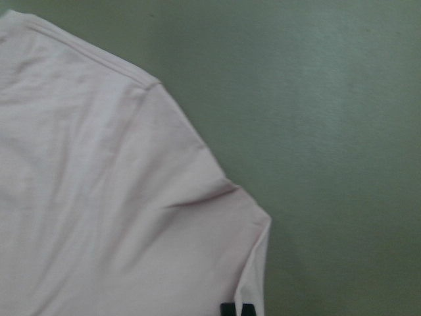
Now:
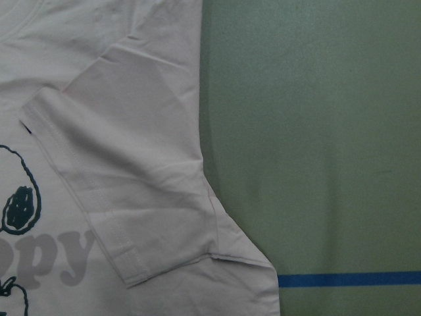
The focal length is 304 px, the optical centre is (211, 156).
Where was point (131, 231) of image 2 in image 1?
out of view
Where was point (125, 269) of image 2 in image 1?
out of view
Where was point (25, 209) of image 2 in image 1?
out of view
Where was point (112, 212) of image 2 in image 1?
out of view
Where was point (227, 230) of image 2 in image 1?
out of view
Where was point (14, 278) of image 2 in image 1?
out of view
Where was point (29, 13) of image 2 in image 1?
out of view
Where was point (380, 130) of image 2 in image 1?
out of view
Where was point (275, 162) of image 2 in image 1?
out of view
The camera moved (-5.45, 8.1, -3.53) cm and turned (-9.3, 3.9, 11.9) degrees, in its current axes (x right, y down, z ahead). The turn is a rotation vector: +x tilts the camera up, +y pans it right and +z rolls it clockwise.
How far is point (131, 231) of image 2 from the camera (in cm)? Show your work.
Match in image 1: out of view, so can't triangulate
Depth by eye: about 24.6 cm
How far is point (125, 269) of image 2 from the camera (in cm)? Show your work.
Match in image 1: out of view, so can't triangulate
Depth by eye: about 24.5 cm
